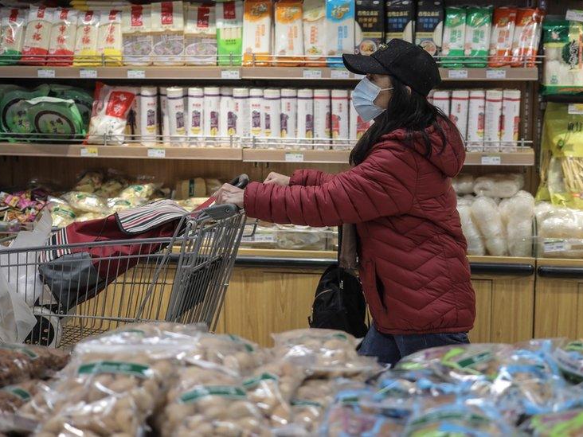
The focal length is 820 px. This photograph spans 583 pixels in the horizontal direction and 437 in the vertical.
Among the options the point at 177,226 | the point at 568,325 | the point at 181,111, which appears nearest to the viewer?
the point at 177,226

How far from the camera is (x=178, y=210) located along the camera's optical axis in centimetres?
259

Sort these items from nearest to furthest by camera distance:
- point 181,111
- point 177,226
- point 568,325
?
point 177,226, point 568,325, point 181,111

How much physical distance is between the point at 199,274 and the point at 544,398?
4.23 ft

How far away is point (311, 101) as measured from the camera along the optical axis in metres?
4.28

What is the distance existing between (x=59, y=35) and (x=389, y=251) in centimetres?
258

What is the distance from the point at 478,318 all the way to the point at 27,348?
8.29ft

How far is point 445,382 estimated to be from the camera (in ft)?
4.86

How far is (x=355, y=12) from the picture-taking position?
418cm

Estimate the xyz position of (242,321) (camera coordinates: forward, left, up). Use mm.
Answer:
(4031, 239, -501)

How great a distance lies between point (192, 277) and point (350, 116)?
6.69ft

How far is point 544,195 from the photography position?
4.33 metres

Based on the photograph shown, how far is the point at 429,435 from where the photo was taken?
123cm

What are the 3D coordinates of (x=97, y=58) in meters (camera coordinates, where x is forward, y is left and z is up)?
(4.38, 1.02, 0.84)

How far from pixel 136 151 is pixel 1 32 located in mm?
1027

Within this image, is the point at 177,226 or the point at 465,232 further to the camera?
the point at 465,232

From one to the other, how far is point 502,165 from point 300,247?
1.29 m

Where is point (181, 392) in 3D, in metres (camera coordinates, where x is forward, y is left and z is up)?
(1.38, 0.18, -0.29)

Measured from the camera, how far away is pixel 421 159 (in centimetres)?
260

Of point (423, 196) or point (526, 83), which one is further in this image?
point (526, 83)

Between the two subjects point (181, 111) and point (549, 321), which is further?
point (181, 111)

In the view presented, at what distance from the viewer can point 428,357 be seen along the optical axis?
1.58 meters

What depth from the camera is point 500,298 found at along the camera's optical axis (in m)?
3.81
